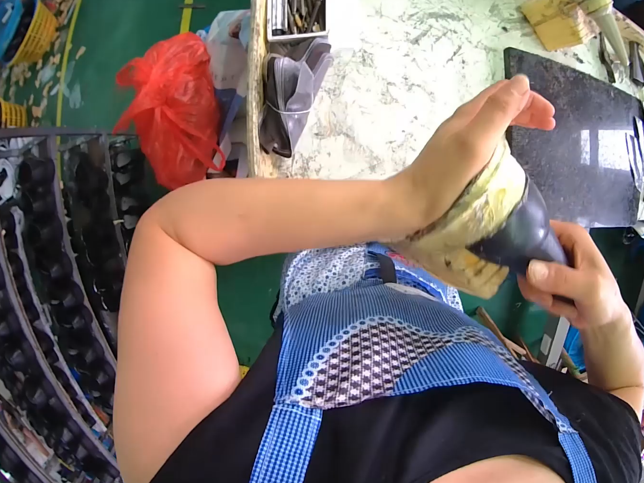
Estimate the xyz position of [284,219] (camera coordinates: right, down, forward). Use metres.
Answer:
(-0.026, -0.015, 0.203)

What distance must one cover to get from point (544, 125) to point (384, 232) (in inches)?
6.28

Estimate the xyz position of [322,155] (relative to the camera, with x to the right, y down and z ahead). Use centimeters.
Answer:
(-0.1, -14.0, 47.3)

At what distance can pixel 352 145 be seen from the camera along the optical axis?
466 millimetres

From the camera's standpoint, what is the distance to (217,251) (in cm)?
21.4

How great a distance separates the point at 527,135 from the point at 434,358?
463 mm

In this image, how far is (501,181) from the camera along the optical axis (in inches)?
5.81

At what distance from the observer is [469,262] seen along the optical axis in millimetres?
228

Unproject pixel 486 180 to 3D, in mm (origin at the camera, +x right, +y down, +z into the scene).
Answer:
(92, -35, 148)

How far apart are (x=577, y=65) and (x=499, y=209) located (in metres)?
0.600

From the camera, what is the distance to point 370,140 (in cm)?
46.2

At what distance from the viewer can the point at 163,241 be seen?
8.23 inches

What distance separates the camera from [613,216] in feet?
1.478

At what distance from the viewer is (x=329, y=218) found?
0.197m

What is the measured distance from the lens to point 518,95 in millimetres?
130
